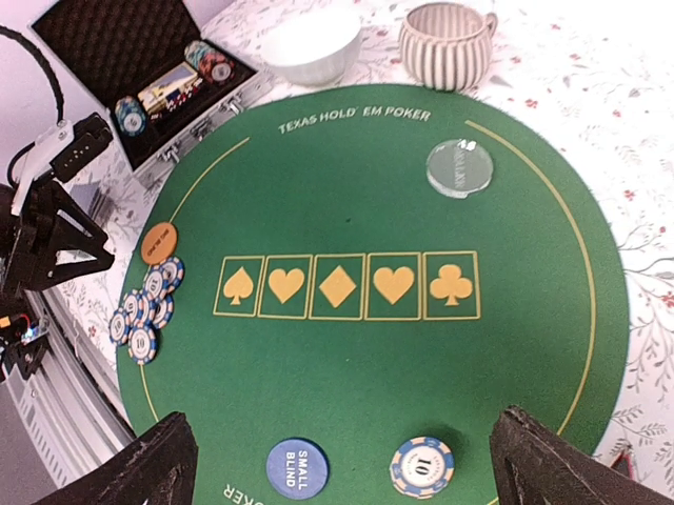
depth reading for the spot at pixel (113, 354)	31.3 cm
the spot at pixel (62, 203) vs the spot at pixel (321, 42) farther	the spot at pixel (321, 42)
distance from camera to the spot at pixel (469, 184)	29.3 cm
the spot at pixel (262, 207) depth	34.0 cm
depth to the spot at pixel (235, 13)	57.2 cm
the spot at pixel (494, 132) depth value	31.8 cm
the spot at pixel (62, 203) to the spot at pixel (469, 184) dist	35.5 cm
